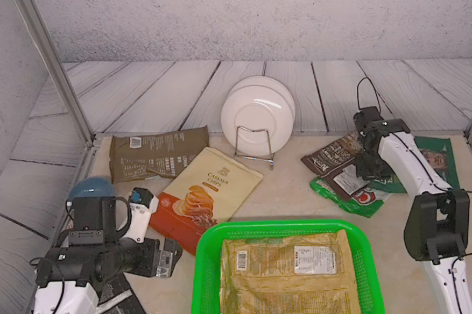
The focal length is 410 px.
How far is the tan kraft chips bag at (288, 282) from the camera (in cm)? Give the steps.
Edges: (219, 284), (356, 280)
True size ≈ 29.8 cm
Size in the image = √((356 − 219)² + (284 − 280)²) = 137 px
Distance = focal length × true size ÷ size in the image = 410 × 29.8 ÷ 137 = 89.2 cm
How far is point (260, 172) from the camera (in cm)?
112.6
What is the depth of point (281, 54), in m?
1.065
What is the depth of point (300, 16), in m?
0.981
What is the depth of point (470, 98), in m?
1.174
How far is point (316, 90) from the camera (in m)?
1.144
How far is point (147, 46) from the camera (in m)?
1.052
